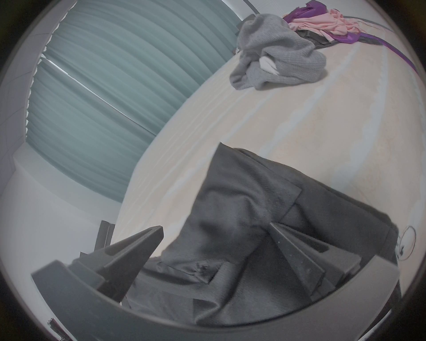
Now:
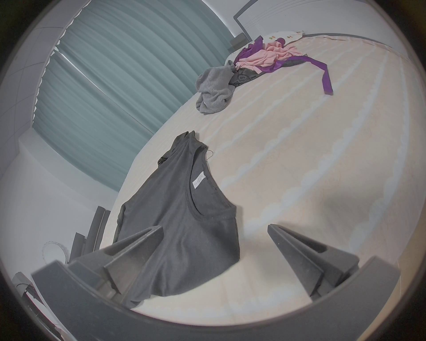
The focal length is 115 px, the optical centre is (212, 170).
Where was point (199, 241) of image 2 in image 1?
out of view
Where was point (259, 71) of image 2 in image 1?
[331, 39]
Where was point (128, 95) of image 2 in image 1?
[123, 93]
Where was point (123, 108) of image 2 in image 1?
[118, 109]
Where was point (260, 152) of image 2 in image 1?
out of view
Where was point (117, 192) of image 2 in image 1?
[120, 203]
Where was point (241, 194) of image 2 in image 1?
out of view
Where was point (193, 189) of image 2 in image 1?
out of view
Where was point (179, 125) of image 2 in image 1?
[197, 117]
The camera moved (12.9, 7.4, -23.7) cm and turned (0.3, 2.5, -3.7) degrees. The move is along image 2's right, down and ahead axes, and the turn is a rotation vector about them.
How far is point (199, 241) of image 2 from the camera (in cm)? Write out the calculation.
Match in image 1: out of view, so can't triangulate
Estimated depth ≈ 13.9 cm
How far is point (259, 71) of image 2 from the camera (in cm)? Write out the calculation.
Match in image 1: (331, 39)
Lens distortion: too large to triangulate
Estimated depth ≈ 32.9 cm
